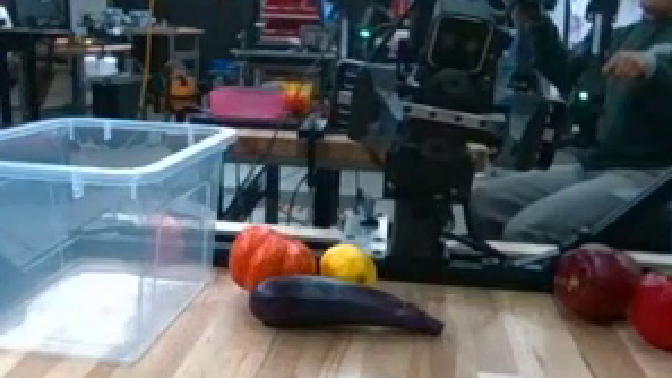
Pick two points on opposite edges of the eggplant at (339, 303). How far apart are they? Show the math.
Actual size ≈ 14.2 cm
Opposite edges: (249, 300), (417, 307)
Size in pixels = √((417 - 249)² + (307 - 300)²) = 168 px
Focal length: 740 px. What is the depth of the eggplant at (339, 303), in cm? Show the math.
Distance = focal length × actual size / size in pixels = 740 × 14.2 / 168 = 62.5 cm
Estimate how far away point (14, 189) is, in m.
0.50
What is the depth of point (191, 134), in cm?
71.0
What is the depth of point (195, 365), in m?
0.55
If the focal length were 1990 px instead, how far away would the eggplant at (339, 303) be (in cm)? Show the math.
Distance = focal length × actual size / size in pixels = 1990 × 14.2 / 168 = 168.2 cm
